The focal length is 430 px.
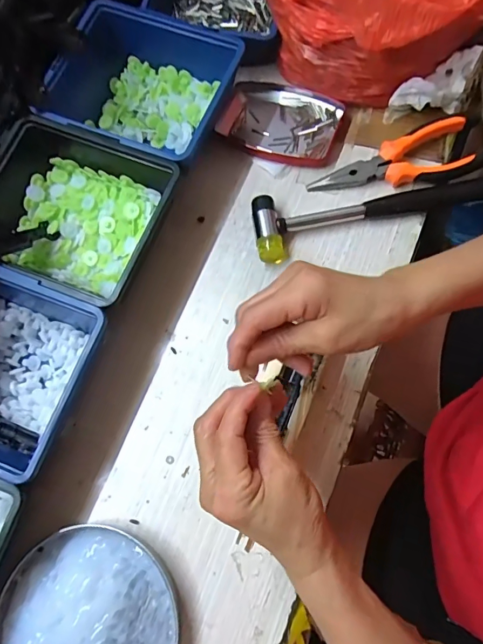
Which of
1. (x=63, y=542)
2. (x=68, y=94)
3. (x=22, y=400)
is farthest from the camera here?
(x=68, y=94)

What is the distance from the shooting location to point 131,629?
0.32 m

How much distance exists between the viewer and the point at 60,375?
1.249 feet

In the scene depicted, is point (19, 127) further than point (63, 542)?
Yes

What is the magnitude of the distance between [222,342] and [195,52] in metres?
0.30

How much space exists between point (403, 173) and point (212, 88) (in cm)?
21.7

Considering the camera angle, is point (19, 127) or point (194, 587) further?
point (19, 127)

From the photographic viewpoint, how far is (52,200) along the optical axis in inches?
16.85

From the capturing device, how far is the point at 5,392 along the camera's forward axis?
387 mm

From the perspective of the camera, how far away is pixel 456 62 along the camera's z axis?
1.308ft

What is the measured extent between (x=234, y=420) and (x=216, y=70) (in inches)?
14.65

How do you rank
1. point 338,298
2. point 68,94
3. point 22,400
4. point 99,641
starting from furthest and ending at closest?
point 68,94, point 22,400, point 99,641, point 338,298

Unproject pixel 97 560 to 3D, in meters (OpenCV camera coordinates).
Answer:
(-0.112, 0.187, 0.328)

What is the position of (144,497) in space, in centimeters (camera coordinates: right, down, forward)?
(-8.1, 14.9, 35.5)

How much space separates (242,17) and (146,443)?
1.483ft

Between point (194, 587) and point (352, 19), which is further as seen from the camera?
point (352, 19)

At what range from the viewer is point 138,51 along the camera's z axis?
0.47 meters

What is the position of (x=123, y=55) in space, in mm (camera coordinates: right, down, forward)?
(-125, -284, 470)

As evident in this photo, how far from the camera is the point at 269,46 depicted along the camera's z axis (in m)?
0.46

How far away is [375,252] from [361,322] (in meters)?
0.17

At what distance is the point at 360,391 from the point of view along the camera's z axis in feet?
1.17

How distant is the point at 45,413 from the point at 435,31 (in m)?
0.45

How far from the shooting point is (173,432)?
369 millimetres
